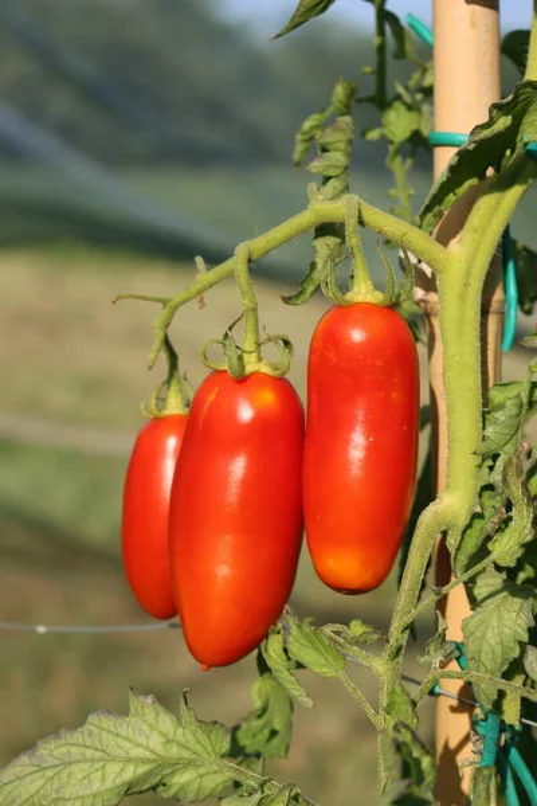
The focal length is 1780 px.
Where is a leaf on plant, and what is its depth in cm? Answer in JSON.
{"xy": [497, 632], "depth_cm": 56.1}
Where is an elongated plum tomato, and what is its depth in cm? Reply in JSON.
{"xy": [236, 513], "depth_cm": 58.5}
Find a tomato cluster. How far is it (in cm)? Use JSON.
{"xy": [275, 485], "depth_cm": 58.6}
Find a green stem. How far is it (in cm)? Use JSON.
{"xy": [290, 234], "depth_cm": 58.6}
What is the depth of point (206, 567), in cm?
59.0
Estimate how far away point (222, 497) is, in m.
0.585
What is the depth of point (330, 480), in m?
0.574
